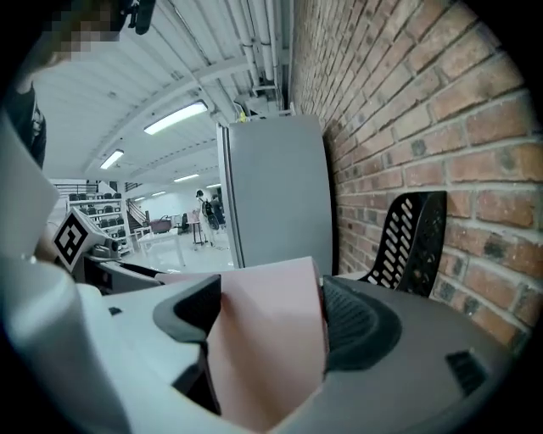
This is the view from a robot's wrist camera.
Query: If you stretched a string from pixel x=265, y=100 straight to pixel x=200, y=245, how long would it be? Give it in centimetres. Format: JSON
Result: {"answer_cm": 388.8}
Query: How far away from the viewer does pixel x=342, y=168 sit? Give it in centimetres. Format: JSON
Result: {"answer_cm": 55.2}
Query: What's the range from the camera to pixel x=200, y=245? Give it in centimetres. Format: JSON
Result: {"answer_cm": 356.1}
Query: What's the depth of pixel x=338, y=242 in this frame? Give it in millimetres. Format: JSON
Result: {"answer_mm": 699}
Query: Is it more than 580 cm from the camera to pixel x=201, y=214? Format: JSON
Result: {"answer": false}
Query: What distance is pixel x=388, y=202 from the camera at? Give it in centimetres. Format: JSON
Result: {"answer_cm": 30.0}
